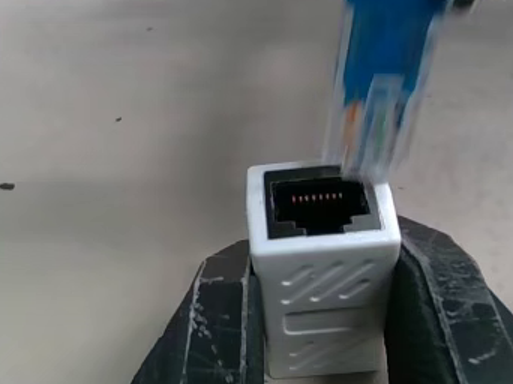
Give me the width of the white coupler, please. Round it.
2 cm
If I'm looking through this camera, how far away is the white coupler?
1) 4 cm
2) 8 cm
2
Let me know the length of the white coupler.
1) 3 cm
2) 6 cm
1
